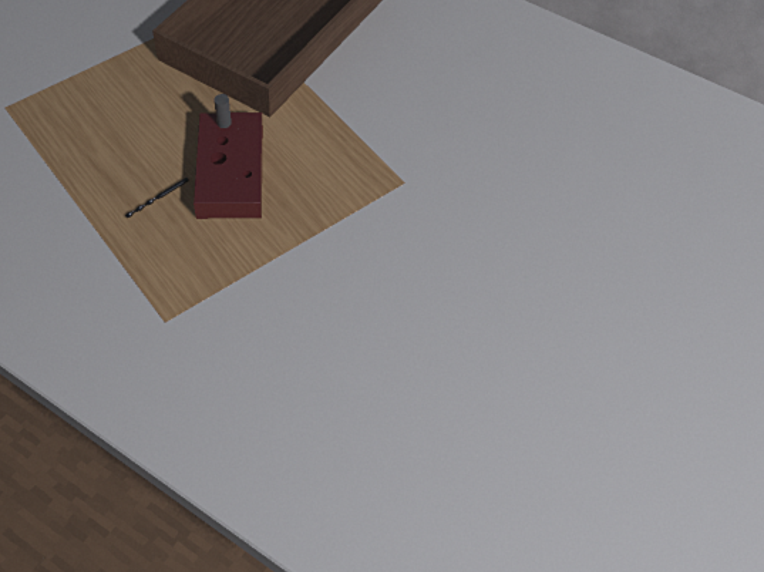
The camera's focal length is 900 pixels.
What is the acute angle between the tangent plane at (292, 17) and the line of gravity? 90 degrees.
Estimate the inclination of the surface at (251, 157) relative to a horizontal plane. 0 degrees.
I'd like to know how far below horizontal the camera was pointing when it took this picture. 56 degrees.
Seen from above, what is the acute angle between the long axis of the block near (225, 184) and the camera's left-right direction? 87 degrees.
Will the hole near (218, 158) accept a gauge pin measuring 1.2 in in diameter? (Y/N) N.
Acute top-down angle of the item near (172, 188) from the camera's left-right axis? 43 degrees.
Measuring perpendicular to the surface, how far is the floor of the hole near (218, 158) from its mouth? 0.4 in.
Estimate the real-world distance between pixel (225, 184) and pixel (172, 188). 2.2 in.
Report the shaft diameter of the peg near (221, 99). 0.5 in.
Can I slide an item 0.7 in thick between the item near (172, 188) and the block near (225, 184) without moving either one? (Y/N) N.
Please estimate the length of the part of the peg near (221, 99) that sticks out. 1.2 in.
